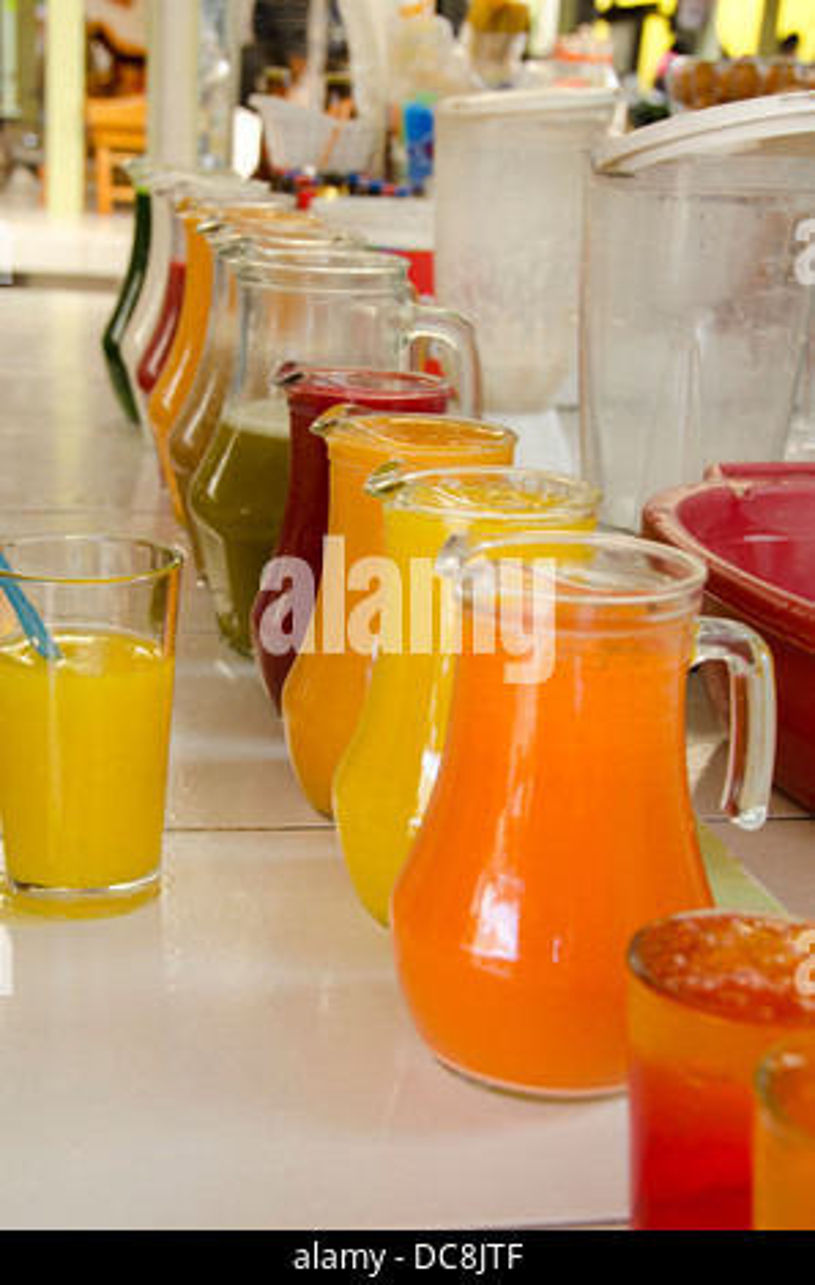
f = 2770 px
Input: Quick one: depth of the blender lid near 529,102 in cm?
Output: 238
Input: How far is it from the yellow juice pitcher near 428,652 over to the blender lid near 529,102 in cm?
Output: 130
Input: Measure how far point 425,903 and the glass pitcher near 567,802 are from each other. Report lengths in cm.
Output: 7
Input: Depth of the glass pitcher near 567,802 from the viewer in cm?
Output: 105
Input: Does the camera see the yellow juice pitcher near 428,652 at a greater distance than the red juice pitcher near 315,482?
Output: No.
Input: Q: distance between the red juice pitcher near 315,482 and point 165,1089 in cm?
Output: 41
